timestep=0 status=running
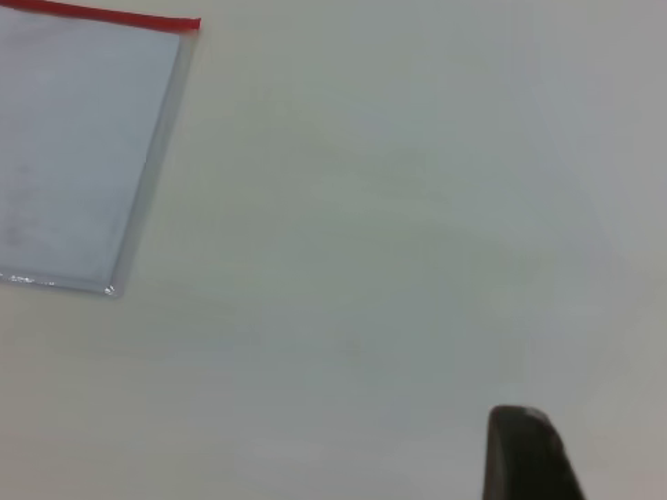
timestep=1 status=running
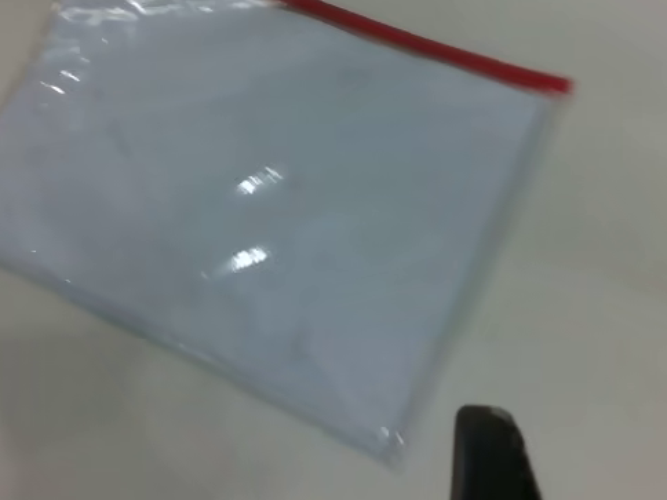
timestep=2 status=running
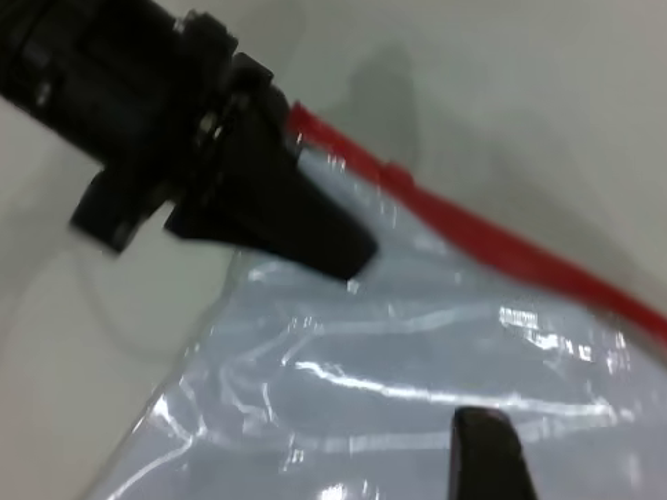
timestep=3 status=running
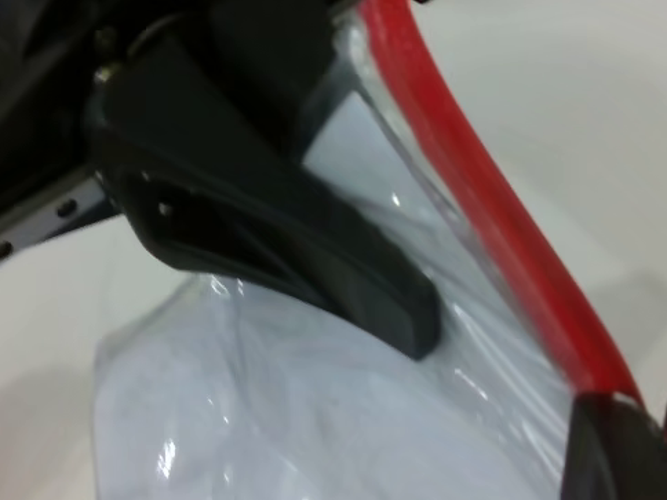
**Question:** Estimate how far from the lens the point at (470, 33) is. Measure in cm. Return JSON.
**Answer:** {"estimate_cm": 42.8}

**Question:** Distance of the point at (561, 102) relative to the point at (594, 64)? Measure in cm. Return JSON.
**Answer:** {"estimate_cm": 2.3}

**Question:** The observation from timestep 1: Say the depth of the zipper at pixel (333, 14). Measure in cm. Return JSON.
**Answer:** {"estimate_cm": 50.3}

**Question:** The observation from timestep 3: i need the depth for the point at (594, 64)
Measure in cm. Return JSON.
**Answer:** {"estimate_cm": 36.2}

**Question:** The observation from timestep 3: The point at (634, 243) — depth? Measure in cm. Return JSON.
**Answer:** {"estimate_cm": 29.2}

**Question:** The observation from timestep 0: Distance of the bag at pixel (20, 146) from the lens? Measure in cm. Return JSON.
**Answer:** {"estimate_cm": 54.7}

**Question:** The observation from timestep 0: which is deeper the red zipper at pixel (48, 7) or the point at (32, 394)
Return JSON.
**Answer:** {"estimate": "red zipper at pixel (48, 7)"}

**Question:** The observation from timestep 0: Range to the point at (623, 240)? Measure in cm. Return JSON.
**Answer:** {"estimate_cm": 56.1}

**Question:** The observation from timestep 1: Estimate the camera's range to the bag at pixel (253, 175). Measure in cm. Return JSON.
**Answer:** {"estimate_cm": 47.8}

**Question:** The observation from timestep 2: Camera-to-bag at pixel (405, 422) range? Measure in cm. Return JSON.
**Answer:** {"estimate_cm": 32.3}

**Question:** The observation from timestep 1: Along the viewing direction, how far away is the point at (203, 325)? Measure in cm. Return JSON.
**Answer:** {"estimate_cm": 45.0}

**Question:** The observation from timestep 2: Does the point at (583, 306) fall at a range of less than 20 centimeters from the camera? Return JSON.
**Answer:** {"estimate": false}

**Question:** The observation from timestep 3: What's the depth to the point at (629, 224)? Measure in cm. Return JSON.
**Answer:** {"estimate_cm": 29.8}

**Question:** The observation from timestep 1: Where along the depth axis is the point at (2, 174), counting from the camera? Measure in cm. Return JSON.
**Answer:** {"estimate_cm": 49.6}

